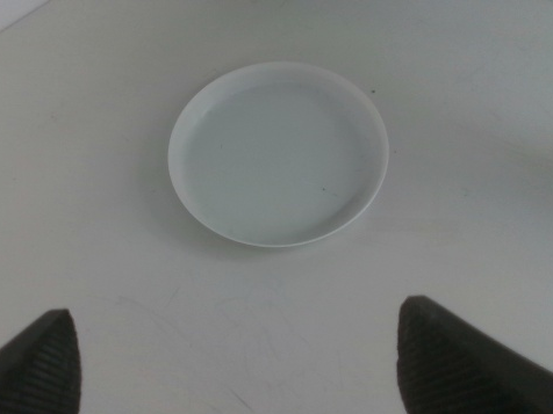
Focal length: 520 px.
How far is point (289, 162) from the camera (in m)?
0.470
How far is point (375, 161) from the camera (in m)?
0.453
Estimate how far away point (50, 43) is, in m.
0.582
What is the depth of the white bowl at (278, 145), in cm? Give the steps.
Actual size ≈ 19.1 cm
Edge pixels: (169, 154), (387, 154)
Apparent size = 387 − 169 = 218 px
Depth = focal length × actual size ÷ apparent size = 520 × 19.1 ÷ 218 = 45.6 cm
